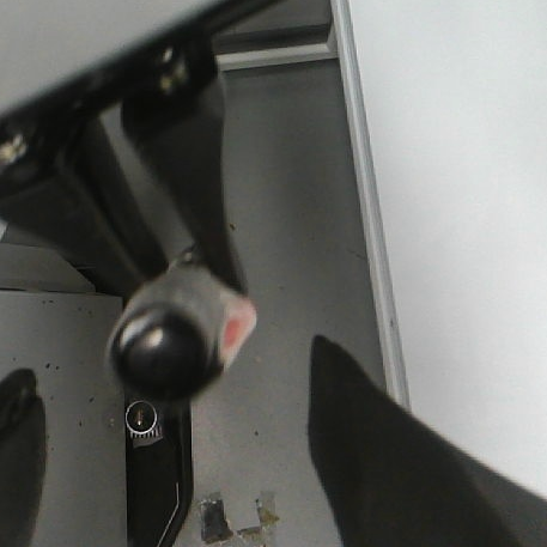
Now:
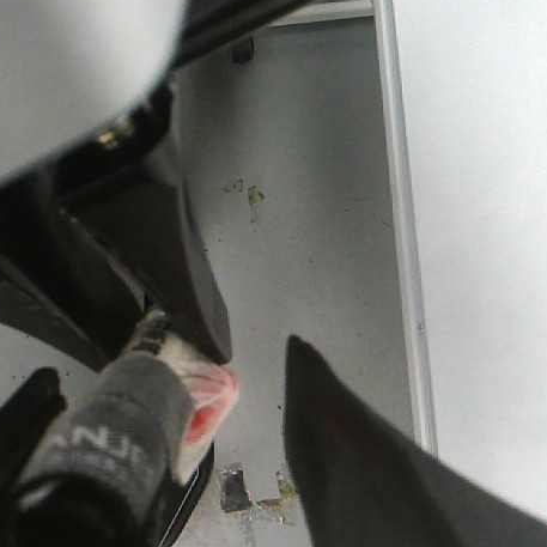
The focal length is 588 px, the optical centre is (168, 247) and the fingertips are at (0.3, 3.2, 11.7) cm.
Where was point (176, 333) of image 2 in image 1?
[206, 265]
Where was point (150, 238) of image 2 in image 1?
[197, 175]
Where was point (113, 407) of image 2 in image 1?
[180, 284]
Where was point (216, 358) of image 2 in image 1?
[237, 288]
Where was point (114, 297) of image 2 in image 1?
[150, 243]
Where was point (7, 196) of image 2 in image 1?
[86, 131]
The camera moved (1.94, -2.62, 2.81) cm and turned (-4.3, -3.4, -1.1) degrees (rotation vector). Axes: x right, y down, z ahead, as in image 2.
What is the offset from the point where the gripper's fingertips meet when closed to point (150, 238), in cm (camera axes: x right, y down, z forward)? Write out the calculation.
Match in image 1: (197, 175)
Lens distortion: small
Corrected for the turn = (197, 175) rotated by (4.3, 3.4, 1.1) degrees = (235, 130)
Parallax in y = 130 − 238 = -108 px
Pixels from centre = 130 − 247 = -117 px
Depth = (focal length × move down − pixels from centre × move ahead) ÷ parallax = (588 × (-2.62) − (-117) × 2.81) ÷ (-108) = (-1540.56 − (-328.77)) ÷ (-108) = -1211.79 ÷ (-108) = 11.2 cm
Right of the camera = (x − centre x) × depth ÷ focal length = (150 − 168) × 11.2 ÷ 588 = -0.3 cm
Down from the camera = (y − centre y) × depth ÷ focal length = (238 − 247) × 11.2 ÷ 588 = -0.2 cm
Offset = (right, down, depth) − fingertips = (-0.3, -0.2, 11.2) − (0.3, 3.2, 11.7) = (-0.6, -3.4, -0.5) cm
Is that point where the fingertips would close? no
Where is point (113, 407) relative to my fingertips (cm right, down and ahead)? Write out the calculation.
Match in image 1: (180, 284)
Lens distortion: small
Corrected for the turn = (180, 284) rotated by (4.3, 3.4, 1.1) degrees = (215, 240)
Parallax in y = 240 − 407 = -167 px
Pixels from centre = 240 − 247 = -7 px
Depth = (focal length × move down − pixels from centre × move ahead) ÷ parallax = (588 × (-2.62) − (-7) × 2.81) ÷ (-167) = (-1540.56 − (-19.67)) ÷ (-167) = -1520.89 ÷ (-167) = 9.1 cm
Right of the camera = (x − centre x) × depth ÷ focal length = (113 − 168) × 9.1 ÷ 588 = -0.9 cm
Down from the camera = (y − centre y) × depth ÷ focal length = (407 − 247) × 9.1 ÷ 588 = 2.5 cm
Offset = (right, down, depth) − fingertips = (-0.9, 2.5, 9.1) − (0.3, 3.2, 11.7) = (-1.2, -0.7, -2.6) cm
Is that point where the fingertips would close? maybe
